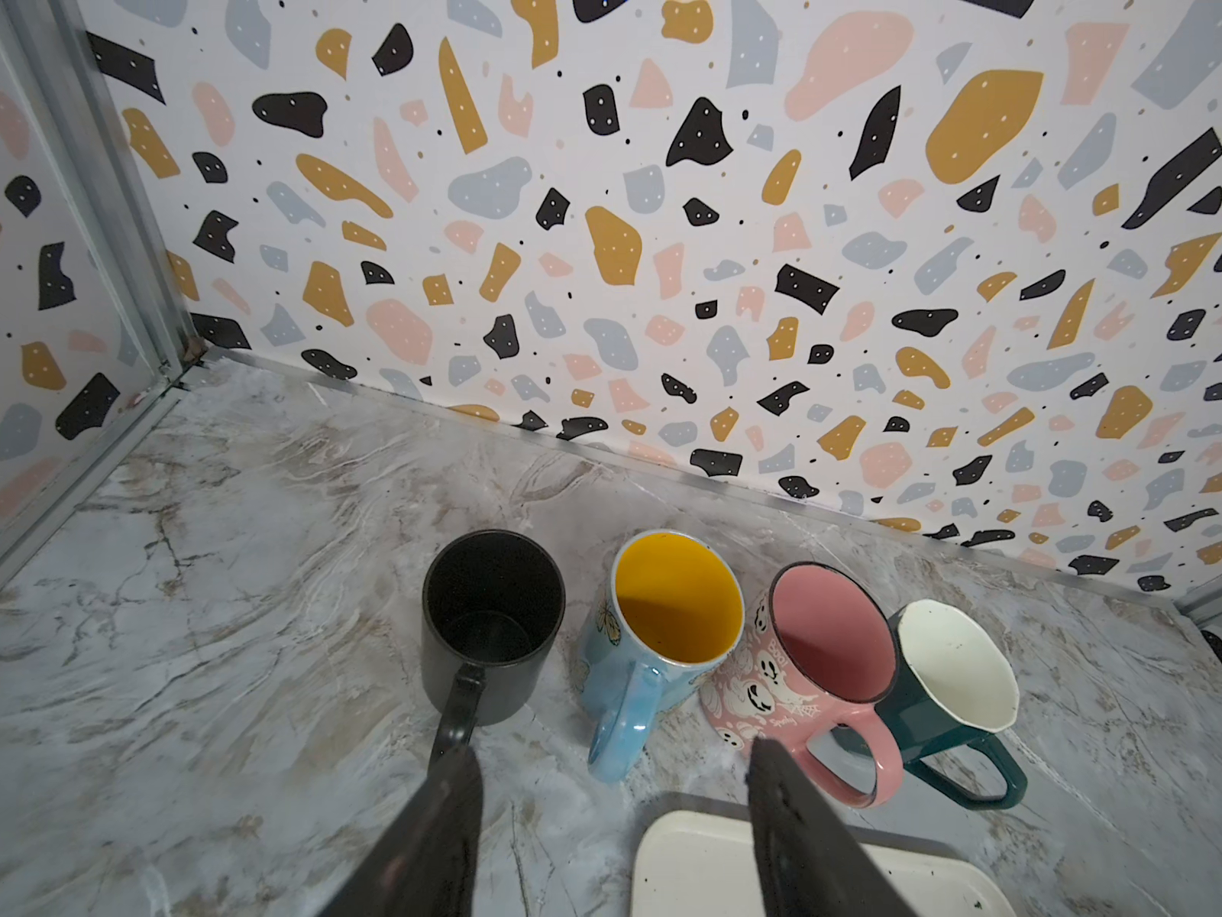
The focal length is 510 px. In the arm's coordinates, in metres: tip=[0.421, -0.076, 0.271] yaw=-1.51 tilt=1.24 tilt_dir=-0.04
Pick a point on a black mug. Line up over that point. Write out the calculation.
Black mug: at (492, 584)
Where the gripper would land: below the picture
Offset right in the picture ≈ -0.025 m
Offset up in the picture ≈ 0.168 m
Picture right, in the arm's axes = (cos(yaw), sin(yaw)) = (cos(-1.51), sin(-1.51)) = (0.061, -0.998)
Picture up, in the arm's axes = (-sin(yaw), cos(yaw)) = (0.998, 0.061)
Move = offset right * picture right + offset up * picture up = -0.025 * (0.061, -0.998) + 0.168 * (0.998, 0.061) = (0.166, 0.035) m
Goal = tip + move = (0.421, -0.076) + (0.166, 0.035) = (0.587, -0.041) m
Length of the move = sqrt(0.166^2 + 0.035^2) = 0.170 m
Lined up already (within 0.02 m)? 0.170 >= 0.02, so no
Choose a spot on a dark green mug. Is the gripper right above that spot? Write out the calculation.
Dark green mug: at (971, 689)
Where the gripper would land: below the picture
Offset right in the picture ≈ 0.304 m
Offset up in the picture ≈ 0.115 m
Picture right, in the arm's axes = (cos(yaw), sin(yaw)) = (cos(-1.51), sin(-1.51)) = (0.061, -0.998)
Picture up, in the arm's axes = (-sin(yaw), cos(yaw)) = (0.998, 0.061)
Move = offset right * picture right + offset up * picture up = 0.304 * (0.061, -0.998) + 0.115 * (0.998, 0.061) = (0.133, -0.296) m
Goal = tip + move = (0.421, -0.076) + (0.133, -0.296) = (0.554, -0.372) m
Length of the move = sqrt(0.133^2 + (-0.296)^2) = 0.325 m
Lined up (within 0.02 m)? 0.325 >= 0.02, so no
